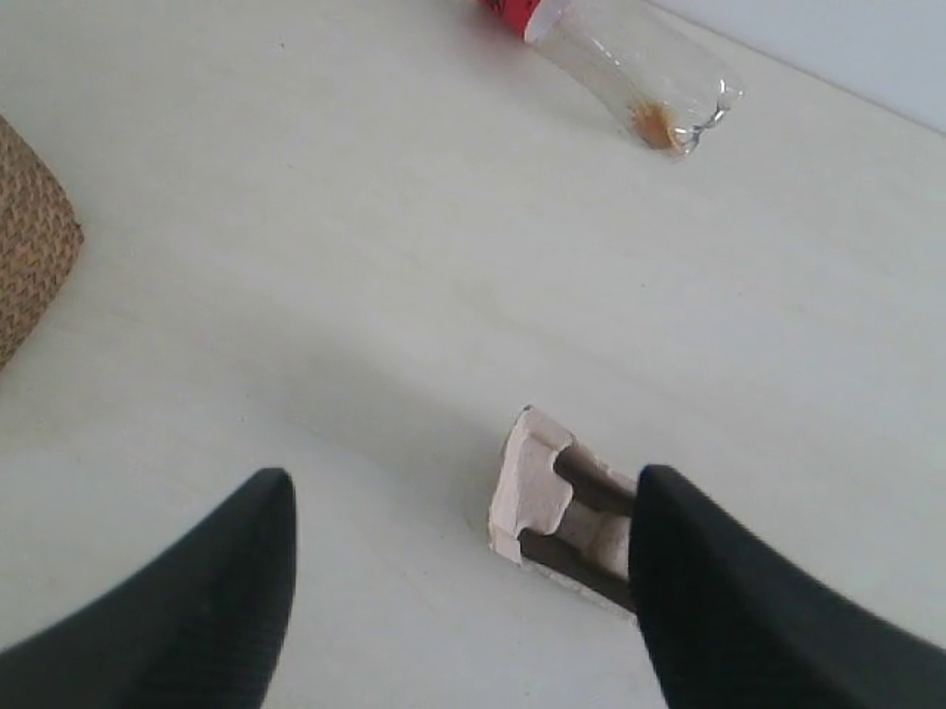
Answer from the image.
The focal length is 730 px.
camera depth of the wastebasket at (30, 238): 0.332 metres
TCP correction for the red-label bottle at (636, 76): Right: 0.109 metres, up: 0.058 metres
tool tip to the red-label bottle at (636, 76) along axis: 0.386 metres
